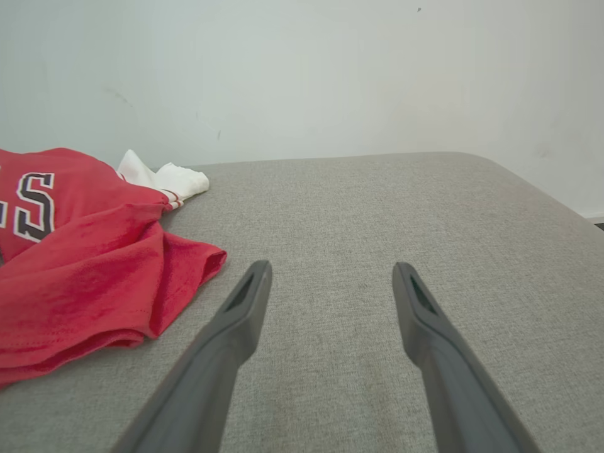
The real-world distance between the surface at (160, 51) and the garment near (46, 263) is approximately 45.9 cm.
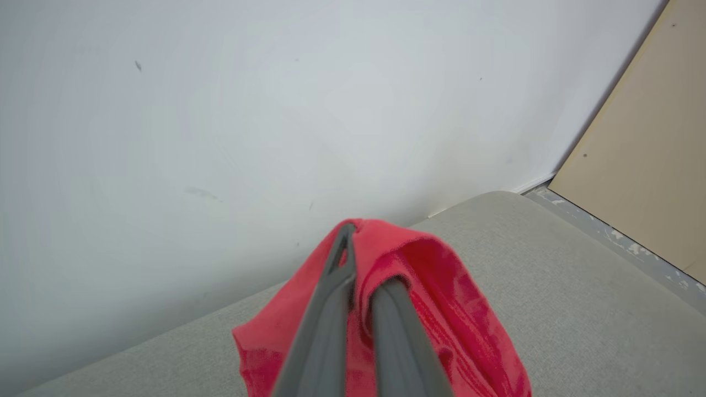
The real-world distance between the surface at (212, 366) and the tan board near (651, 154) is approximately 133.4 cm.
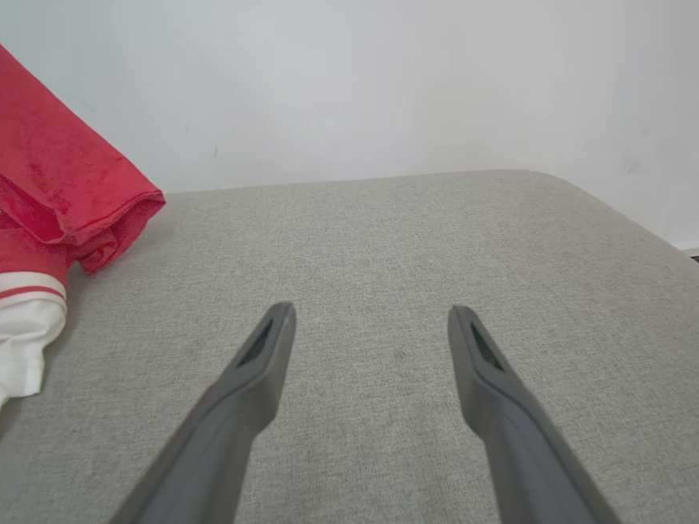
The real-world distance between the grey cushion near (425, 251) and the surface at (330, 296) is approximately 8.6 cm.
